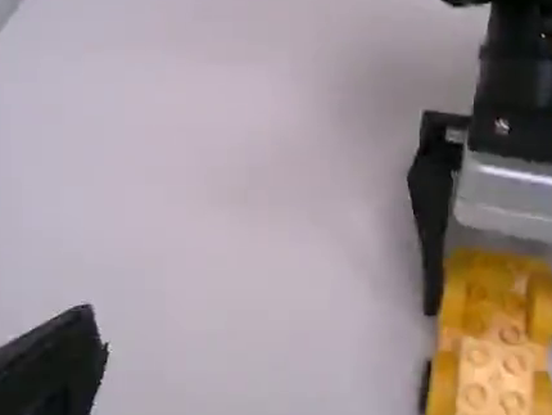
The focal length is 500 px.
From the wrist cam's point of view, where is the car at 497,351 relative to the gripper's aim, horizontally and vertically? (Unit: cm)
Answer:
7.1 right, then 11.1 down
So how far away from us is the car at 497,351 in this picture? (Unit: cm)
Answer:
22.8
